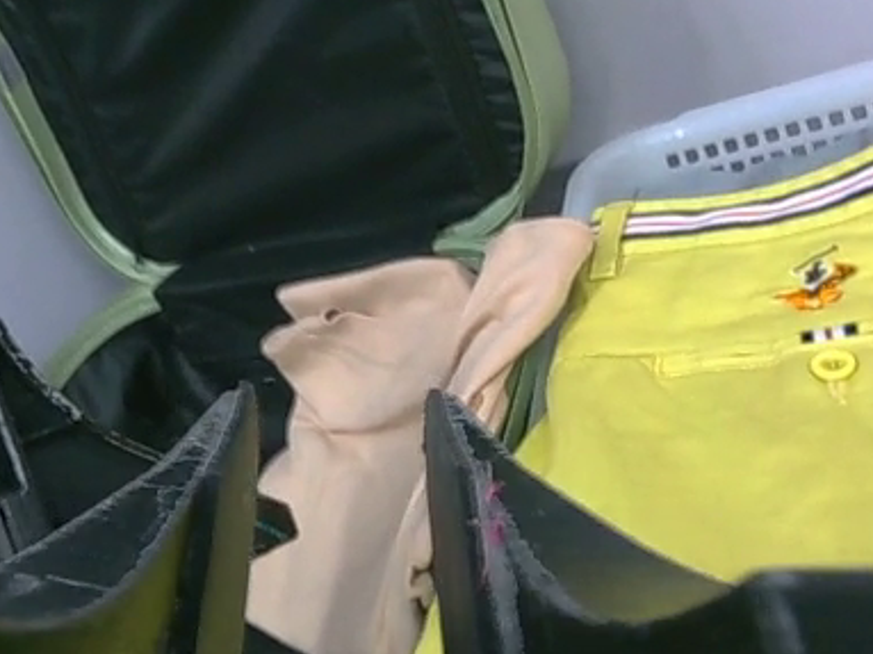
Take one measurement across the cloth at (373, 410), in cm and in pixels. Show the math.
Real span ≈ 23.0 cm
Opposite edges: (274, 636), (440, 259)
Span in pixels = sqrt((440 - 274)^2 + (636 - 259)^2) = 412 px
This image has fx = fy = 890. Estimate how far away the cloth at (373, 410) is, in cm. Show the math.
Distance = focal length * real span / span in pixels = 890 * 23.0 / 412 = 49.7 cm
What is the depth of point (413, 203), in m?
0.546
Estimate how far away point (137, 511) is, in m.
0.094
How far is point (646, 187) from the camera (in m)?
0.501
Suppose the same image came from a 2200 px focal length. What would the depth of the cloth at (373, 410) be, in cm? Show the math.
Distance = focal length * real span / span in pixels = 2200 * 23.0 / 412 = 122.8 cm
